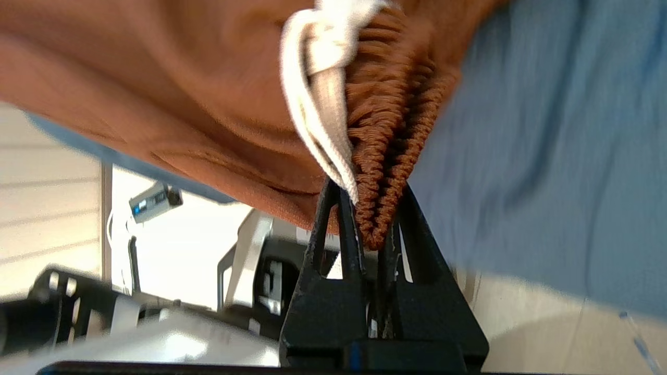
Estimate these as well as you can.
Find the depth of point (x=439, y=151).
22.1 cm

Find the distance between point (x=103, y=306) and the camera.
47.7 cm

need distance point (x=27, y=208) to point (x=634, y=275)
120.8 cm

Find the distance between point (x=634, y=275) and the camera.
18.3 cm

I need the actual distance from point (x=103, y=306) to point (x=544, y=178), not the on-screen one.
56.2 cm

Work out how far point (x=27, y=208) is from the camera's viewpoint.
88.3 cm

